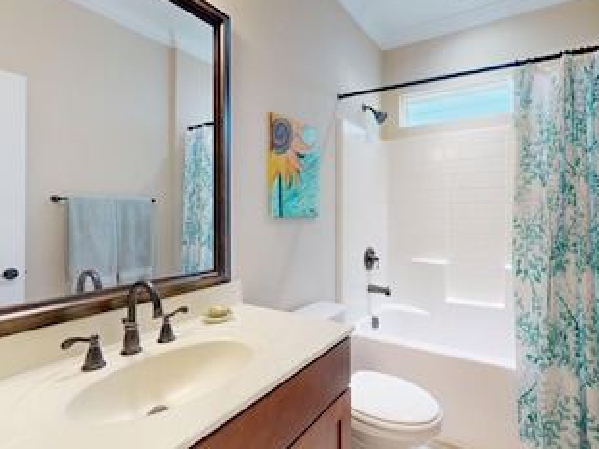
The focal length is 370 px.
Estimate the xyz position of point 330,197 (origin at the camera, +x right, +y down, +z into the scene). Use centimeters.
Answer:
(21, -17, 218)

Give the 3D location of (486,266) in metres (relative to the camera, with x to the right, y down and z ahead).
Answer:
(1.30, 0.28, 2.41)

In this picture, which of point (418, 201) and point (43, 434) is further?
point (418, 201)

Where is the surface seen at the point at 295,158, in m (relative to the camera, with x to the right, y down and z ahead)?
(0.01, -0.33, 1.81)

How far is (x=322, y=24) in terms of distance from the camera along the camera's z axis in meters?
2.03

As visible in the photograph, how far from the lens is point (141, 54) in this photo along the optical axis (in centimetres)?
120

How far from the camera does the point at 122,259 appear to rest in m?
1.16

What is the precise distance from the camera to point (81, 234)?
108 cm

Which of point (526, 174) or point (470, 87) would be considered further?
point (470, 87)

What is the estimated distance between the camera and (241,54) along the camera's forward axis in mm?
1510

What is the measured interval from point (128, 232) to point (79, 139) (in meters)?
0.29

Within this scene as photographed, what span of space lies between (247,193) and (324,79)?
36.5 inches

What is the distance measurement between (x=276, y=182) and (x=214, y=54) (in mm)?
572

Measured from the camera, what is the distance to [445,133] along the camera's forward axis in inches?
99.9

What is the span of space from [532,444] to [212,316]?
4.84ft

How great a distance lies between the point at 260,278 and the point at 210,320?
412mm

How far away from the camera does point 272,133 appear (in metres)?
1.67

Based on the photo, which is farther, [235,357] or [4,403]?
[235,357]

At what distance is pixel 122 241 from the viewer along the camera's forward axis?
1167mm

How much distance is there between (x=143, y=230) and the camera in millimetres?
1218

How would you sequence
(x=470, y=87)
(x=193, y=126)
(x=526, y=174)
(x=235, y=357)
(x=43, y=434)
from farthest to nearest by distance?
(x=470, y=87) > (x=526, y=174) > (x=193, y=126) > (x=235, y=357) > (x=43, y=434)

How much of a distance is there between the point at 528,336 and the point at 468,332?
0.89 metres

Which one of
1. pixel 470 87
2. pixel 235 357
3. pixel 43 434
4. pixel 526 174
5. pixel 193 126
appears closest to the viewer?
pixel 43 434
